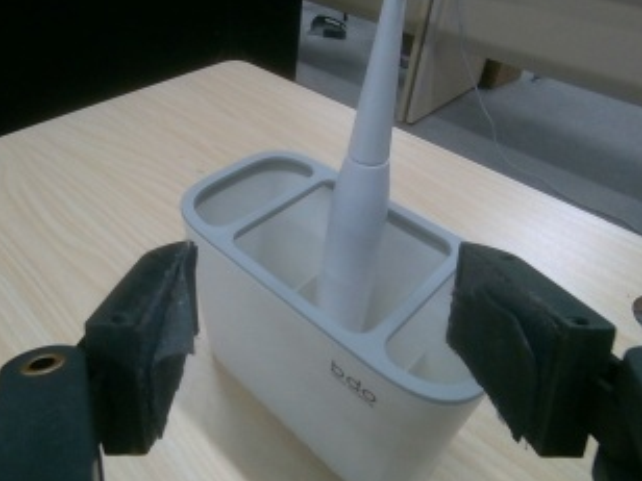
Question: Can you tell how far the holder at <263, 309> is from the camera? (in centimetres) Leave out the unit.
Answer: 18.3

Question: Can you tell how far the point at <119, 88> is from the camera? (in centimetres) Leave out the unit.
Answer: 100.0

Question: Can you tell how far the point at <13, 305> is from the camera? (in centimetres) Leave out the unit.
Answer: 28.6

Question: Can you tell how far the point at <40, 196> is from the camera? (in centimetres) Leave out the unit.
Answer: 36.8

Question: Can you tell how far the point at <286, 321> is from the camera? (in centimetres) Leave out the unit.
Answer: 17.5

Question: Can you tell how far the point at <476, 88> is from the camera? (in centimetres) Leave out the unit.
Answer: 226.7

